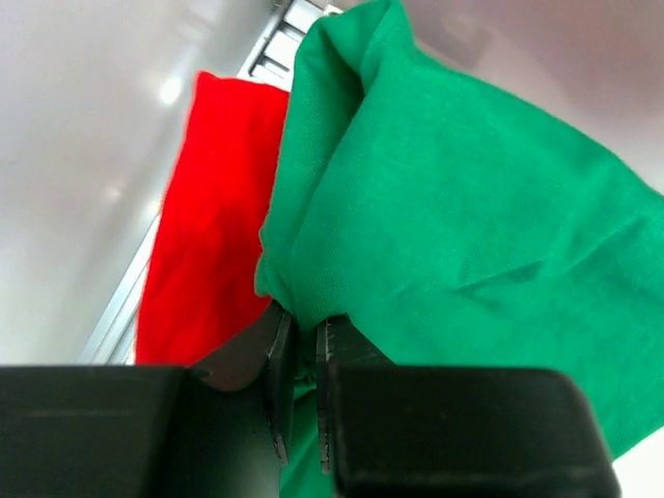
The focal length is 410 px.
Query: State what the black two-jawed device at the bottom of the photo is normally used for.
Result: It is normally used for gripping and picking up objects.
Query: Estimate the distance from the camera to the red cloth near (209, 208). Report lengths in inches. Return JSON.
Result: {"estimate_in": 7.0}
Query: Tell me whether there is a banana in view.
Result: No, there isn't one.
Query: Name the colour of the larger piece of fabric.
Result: The larger piece of fabric is green.
